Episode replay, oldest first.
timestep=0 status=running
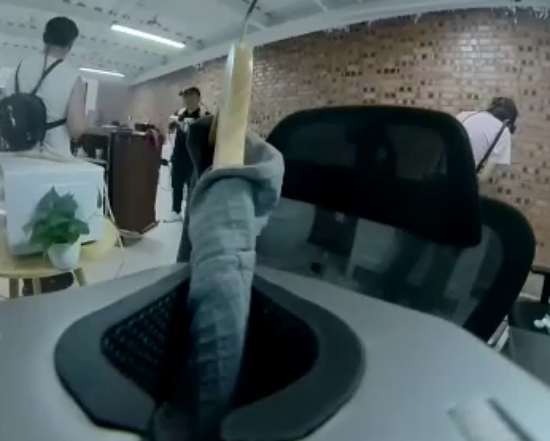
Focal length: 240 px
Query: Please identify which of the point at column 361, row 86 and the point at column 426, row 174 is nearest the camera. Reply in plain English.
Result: The point at column 426, row 174 is closer to the camera.
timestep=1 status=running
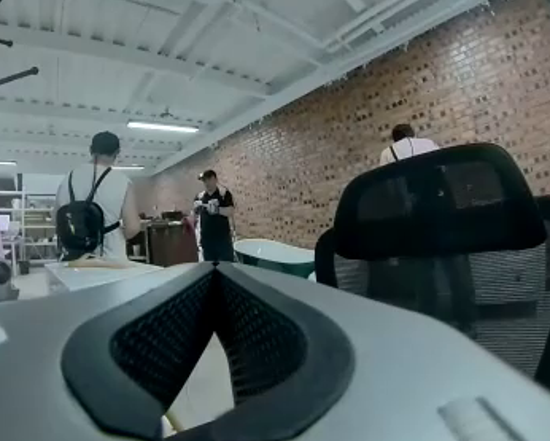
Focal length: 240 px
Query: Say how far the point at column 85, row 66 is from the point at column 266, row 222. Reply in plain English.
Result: I get 3.20 m.
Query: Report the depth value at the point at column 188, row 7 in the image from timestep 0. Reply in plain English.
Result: Estimated at 2.24 m.
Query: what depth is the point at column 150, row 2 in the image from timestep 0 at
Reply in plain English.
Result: About 2.00 m from the camera.
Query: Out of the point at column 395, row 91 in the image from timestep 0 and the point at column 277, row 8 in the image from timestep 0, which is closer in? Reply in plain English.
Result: Looks like the point at column 395, row 91 in the image from timestep 0.
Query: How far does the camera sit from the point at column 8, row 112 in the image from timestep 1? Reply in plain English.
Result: Estimated at 1.85 m.
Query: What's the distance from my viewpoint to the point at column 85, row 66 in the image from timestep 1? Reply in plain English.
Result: Looks like 1.76 m.
